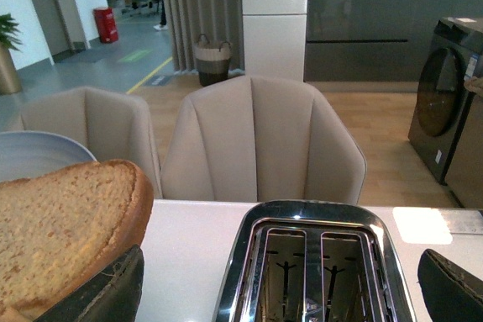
When passing the toaster at (x=312, y=298) over to the bread at (x=55, y=230), does the object travel leftward in the photo? -> yes
If y grows downward from the top of the photo, does the bread at (x=55, y=230) have a smaller y than the toaster at (x=312, y=298)? -> yes
Wedging a spacer between the bread at (x=55, y=230) and the toaster at (x=312, y=298), should it be placed just left or right of the bread at (x=55, y=230) in the image? -> right
If the items were listed from top to bottom as they appear in the image, would the toaster at (x=312, y=298) come before the bread at (x=55, y=230)? -> no
